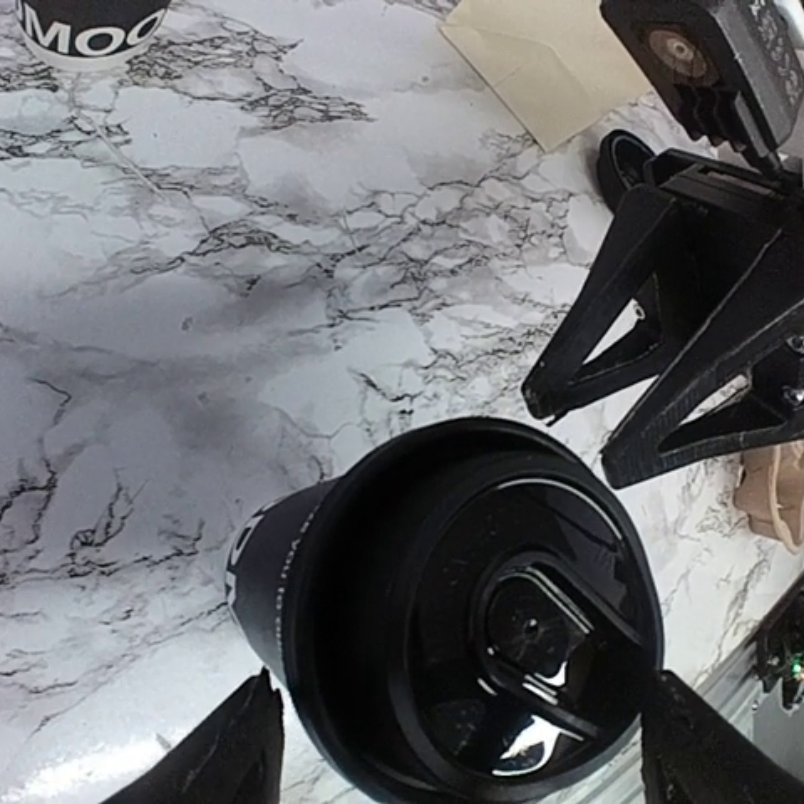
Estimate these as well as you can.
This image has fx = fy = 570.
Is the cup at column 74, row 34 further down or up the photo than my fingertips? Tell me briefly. The cup at column 74, row 34 is further up in the photo.
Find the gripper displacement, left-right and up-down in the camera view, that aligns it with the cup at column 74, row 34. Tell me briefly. Go 14.2cm left and 15.4cm up.
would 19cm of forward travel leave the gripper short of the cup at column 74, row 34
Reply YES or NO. NO
